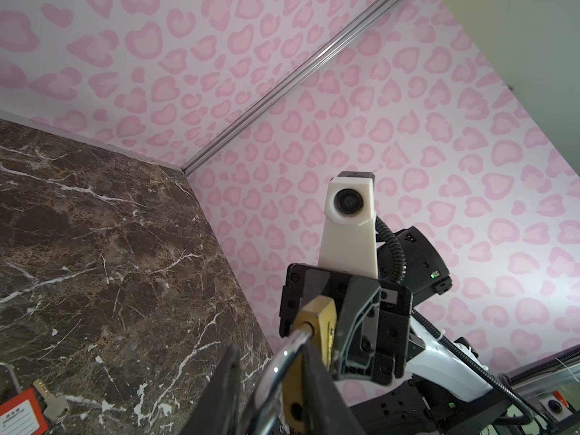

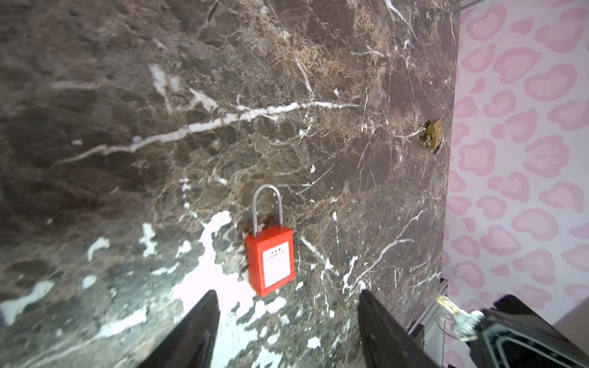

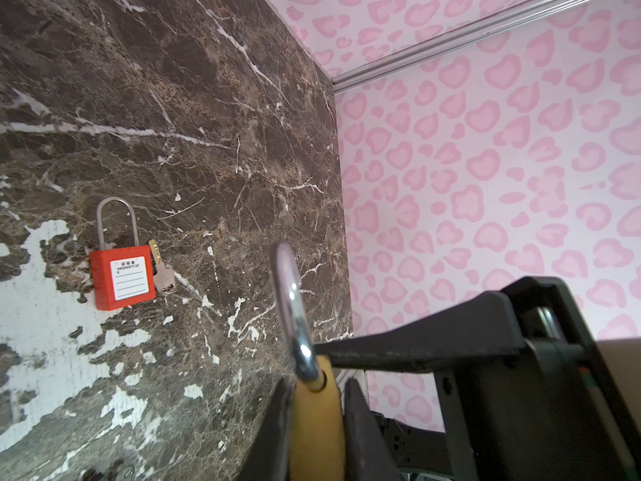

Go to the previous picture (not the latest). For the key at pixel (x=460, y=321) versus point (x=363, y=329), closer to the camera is point (x=363, y=329).
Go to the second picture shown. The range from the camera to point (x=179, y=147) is 142 mm.
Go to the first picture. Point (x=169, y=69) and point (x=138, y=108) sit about 118 mm from each other.
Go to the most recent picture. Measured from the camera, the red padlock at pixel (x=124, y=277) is 219 mm away.
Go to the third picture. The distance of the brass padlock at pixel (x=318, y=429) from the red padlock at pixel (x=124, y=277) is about 219 mm.
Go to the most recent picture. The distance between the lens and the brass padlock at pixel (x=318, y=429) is 72 mm.
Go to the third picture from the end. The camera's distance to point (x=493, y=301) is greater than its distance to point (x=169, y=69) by 194 mm.
